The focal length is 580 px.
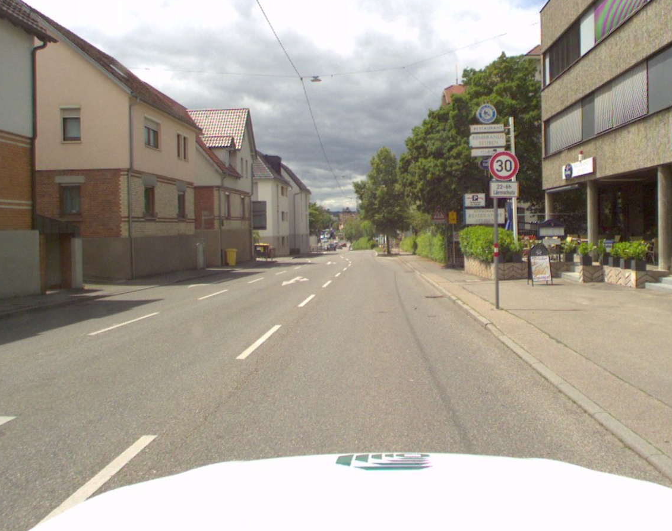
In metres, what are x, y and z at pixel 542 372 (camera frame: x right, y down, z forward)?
(2.35, 1.18, 6.40)

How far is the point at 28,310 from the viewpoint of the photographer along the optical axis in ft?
45.7

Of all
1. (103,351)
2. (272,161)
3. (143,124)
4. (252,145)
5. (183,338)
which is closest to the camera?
(103,351)

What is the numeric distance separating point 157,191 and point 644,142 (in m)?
20.3

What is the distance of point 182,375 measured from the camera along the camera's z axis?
6.89m

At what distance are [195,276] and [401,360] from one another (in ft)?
67.2

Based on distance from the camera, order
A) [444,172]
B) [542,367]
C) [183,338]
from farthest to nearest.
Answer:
[444,172] → [183,338] → [542,367]

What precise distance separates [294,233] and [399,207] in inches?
862

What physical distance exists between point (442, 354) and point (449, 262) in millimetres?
23918

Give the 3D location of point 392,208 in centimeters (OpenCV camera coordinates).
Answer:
(588, -572, 5751)

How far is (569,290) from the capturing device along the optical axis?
14.7 metres

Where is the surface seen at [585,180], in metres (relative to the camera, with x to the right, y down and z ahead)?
(9.04, -3.04, 20.01)

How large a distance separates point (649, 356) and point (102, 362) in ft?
22.8

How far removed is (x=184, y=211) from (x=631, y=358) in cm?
2691

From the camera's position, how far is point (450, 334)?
30.6 feet

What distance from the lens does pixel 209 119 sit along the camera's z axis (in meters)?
42.8

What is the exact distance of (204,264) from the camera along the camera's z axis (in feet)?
111

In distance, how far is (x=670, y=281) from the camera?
45.2ft

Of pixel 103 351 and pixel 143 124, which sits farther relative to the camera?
pixel 143 124

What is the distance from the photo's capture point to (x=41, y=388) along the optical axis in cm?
634

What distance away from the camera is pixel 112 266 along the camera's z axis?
2397 cm

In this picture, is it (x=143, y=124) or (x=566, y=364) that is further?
(x=143, y=124)
